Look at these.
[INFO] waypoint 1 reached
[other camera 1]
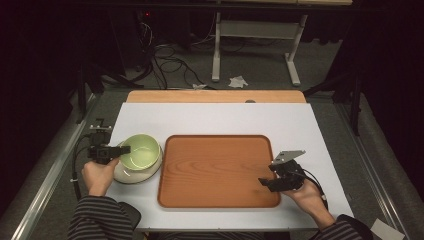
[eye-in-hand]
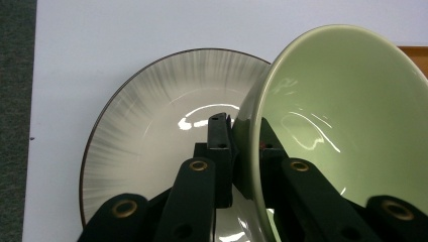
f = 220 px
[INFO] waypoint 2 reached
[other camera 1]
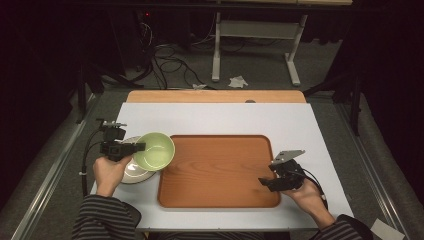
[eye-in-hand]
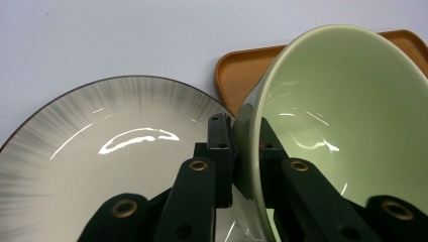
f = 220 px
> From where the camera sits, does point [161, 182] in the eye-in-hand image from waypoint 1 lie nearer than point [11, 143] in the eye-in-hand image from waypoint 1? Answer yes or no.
yes
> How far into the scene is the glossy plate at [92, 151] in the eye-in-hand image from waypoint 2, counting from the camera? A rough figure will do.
17 centimetres
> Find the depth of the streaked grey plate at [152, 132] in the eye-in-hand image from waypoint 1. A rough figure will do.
16 centimetres
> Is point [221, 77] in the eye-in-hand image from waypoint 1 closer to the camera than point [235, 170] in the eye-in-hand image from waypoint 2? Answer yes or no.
no
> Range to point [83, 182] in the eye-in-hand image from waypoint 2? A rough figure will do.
16 centimetres
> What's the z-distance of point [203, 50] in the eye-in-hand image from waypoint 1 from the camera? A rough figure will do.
16 centimetres
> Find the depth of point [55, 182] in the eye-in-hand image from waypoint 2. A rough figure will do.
15 centimetres
